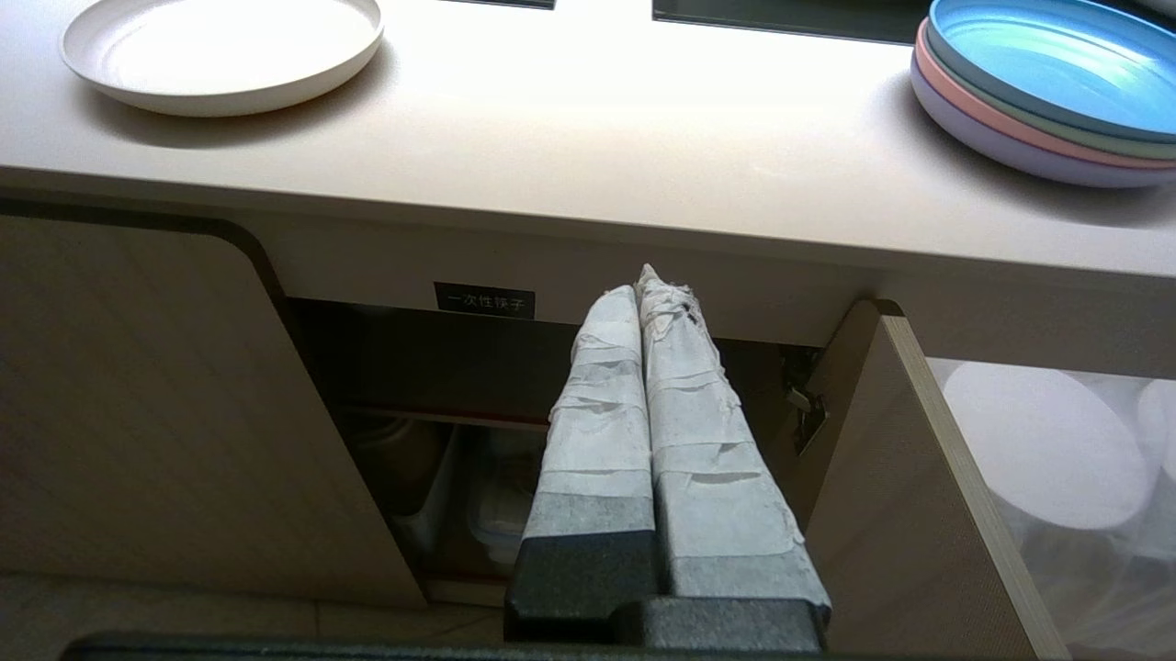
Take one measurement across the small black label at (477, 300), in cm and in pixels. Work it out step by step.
True size ≈ 7.0 cm
Endpoints: (435, 296), (535, 306)
Apparent size = sqrt((535 - 435)^2 + (306 - 296)^2) = 100 px
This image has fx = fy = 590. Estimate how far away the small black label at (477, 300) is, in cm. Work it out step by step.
Depth = focal length * true size / apparent size = 590 * 7.0 / 100 = 41.3 cm
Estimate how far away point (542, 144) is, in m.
0.37
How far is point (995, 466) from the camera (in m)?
0.76
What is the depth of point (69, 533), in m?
0.78
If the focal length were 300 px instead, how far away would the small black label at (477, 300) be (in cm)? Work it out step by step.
Depth = focal length * true size / apparent size = 300 * 7.0 / 100 = 21.0 cm
